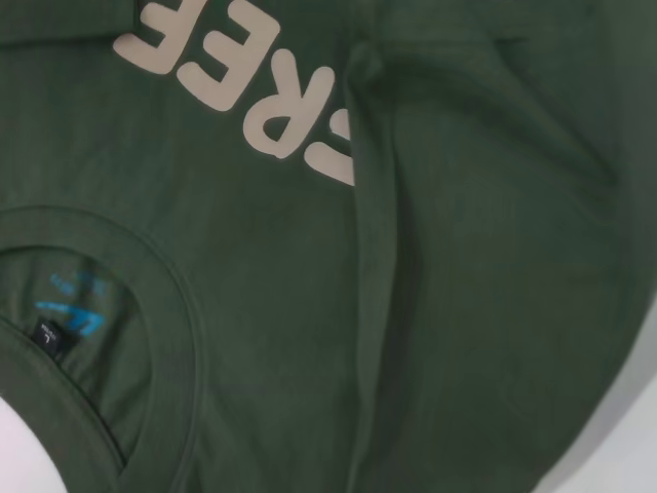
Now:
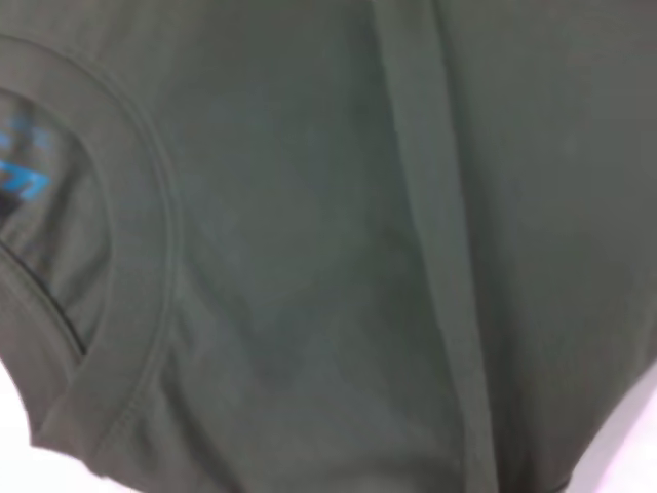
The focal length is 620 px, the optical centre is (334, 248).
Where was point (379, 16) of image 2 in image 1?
[362, 199]
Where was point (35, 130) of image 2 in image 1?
[95, 281]
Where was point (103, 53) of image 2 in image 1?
[152, 223]
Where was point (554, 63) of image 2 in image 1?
[495, 236]
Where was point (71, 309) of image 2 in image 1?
[116, 427]
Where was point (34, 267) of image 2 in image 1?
[88, 391]
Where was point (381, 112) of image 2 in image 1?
[364, 270]
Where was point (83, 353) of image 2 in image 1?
[124, 465]
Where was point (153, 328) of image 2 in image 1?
[181, 442]
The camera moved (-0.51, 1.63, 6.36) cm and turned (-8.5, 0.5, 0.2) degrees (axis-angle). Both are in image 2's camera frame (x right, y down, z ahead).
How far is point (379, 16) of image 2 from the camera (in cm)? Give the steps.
Same point in image 1: (362, 199)
Lens distortion: small
Corrected for the turn = (362, 199) rotated by (8.5, -0.5, -0.2) degrees = (357, 105)
Shift in y = 105 - 16 = 89 px
Pixels from centre = 105 - 248 = -143 px
Depth = (focal length · move down - pixels from centre · move ahead) / shift = (620 · 1.63 - (-143) · 6.36) / 89 = (1010.6 - (-909.48)) / 89 = 1920.08 / 89 = 21.6 cm
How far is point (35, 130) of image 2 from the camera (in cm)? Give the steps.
Same point in image 1: (95, 281)
Lens distortion: small
Corrected for the turn = (95, 281) rotated by (8.5, -0.5, -0.2) degrees = (88, 190)
Shift in y = 190 - 130 = 60 px
Pixels from centre = 190 - 248 = -58 px
Depth = (focal length · move down - pixels from centre · move ahead) / shift = (620 · 1.63 - (-58) · 6.36) / 60 = (1010.6 - (-368.88)) / 60 = 1379.48 / 60 = 23.0 cm
